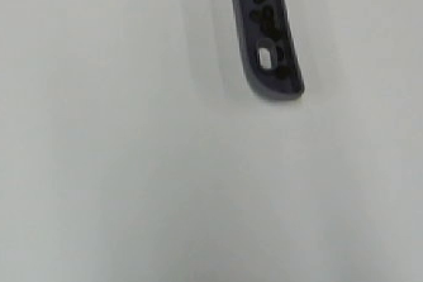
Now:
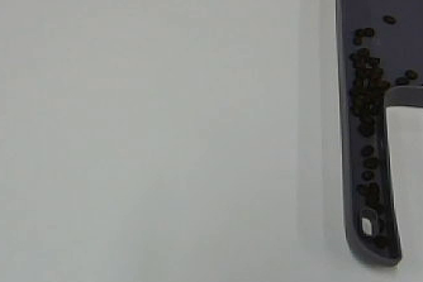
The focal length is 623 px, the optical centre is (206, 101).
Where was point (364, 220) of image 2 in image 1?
[261, 52]
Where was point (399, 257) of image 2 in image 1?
[302, 89]
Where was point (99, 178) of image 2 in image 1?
out of view
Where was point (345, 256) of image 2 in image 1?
[244, 94]
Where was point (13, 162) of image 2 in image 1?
out of view
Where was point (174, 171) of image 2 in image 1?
[36, 37]
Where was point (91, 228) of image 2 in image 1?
out of view
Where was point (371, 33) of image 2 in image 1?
out of view
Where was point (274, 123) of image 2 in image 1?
out of view
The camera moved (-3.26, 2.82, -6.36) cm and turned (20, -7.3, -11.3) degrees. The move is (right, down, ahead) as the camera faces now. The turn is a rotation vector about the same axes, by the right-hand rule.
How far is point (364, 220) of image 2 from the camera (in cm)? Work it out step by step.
In image 1: (261, 52)
Lens distortion: small
Without the rotation = (261, 52) rotated by (-20, 7.3, 11.3) degrees = (333, 295)
Parallax in y = 295 - 220 = 75 px
Pixels from centre = 295 - 101 = 194 px
Depth = (focal length * move down - pixels from centre * move ahead) / parallax = (623 * 2.82 - 194 * (-6.36)) / 75 = (1756.86 - (-1233.84)) / 75 = 2990.7 / 75 = 39.9 cm
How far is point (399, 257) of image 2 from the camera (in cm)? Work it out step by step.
In image 1: (302, 89)
Lens distortion: small
Without the rotation = (302, 89) rotated by (-20, 7.3, 11.3) degrees = (372, 346)
Parallax in y = 346 - 257 = 89 px
Pixels from centre = 346 - 101 = 245 px
Depth = (focal length * move down - pixels from centre * move ahead) / parallax = (623 * 2.82 - 245 * (-6.36)) / 89 = (1756.86 - (-1558.2)) / 89 = 3315.06 / 89 = 37.2 cm
